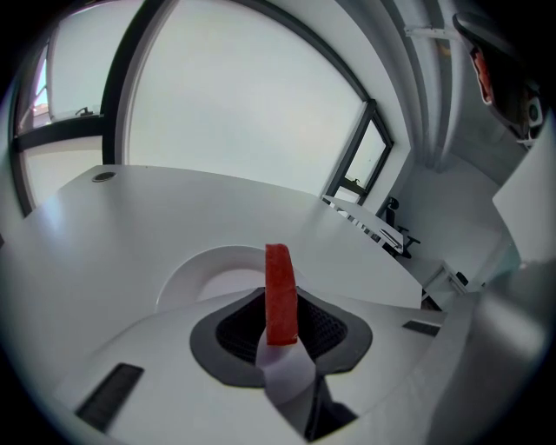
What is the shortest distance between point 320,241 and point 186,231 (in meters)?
0.277

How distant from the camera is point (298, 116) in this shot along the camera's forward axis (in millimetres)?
730

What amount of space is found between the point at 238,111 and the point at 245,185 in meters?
0.512

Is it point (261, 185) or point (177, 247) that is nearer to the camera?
point (177, 247)

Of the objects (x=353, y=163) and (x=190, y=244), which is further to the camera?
(x=353, y=163)

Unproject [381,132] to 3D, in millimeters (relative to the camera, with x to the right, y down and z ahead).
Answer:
(1186, -1063, 1108)

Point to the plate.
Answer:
(187, 271)

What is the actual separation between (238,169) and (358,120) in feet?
3.970

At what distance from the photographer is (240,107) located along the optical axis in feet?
1.822

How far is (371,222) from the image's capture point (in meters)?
0.793

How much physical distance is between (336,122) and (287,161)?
56.9 cm

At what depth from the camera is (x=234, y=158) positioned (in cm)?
72.6

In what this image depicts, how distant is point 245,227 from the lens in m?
0.248

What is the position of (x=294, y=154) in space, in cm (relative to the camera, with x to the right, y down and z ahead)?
(10.8, -52.0, 90.8)

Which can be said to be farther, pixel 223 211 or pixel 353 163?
pixel 353 163

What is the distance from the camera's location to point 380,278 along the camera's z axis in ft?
0.867

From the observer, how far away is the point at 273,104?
2.033 ft

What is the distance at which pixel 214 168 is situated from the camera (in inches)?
27.54
